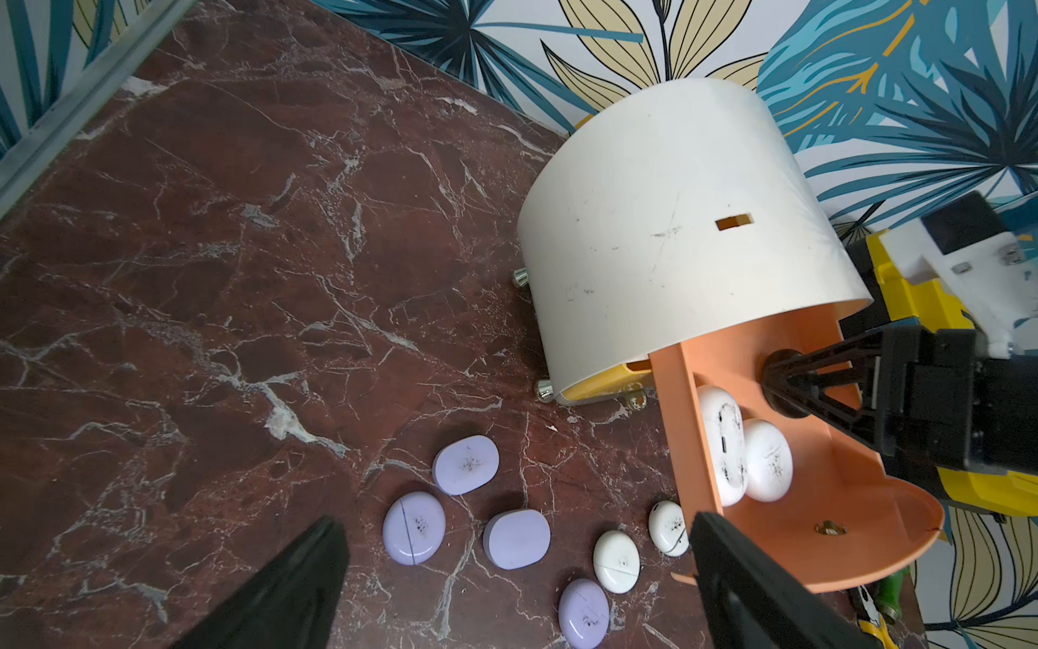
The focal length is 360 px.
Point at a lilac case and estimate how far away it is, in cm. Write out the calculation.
Position in the image: (416, 521)
Endpoints: (383, 528), (445, 528)
Size in the image = 445 − 383 = 62 px
Actual size ≈ 4.8 cm
Distance from the camera = focal length × actual size / size in the image = 360 × 4.8 / 62 = 27.9 cm
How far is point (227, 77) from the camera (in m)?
0.372
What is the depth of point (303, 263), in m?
0.343
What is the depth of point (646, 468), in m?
0.425
